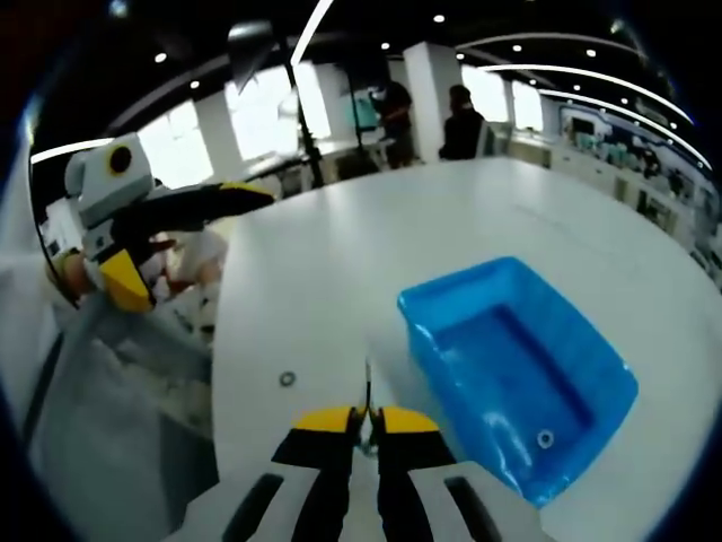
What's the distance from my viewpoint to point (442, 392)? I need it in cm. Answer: About 14.5 cm from the camera.
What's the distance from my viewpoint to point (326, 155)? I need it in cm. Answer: About 170.4 cm from the camera.
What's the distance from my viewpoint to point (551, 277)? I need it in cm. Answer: About 23.2 cm from the camera.
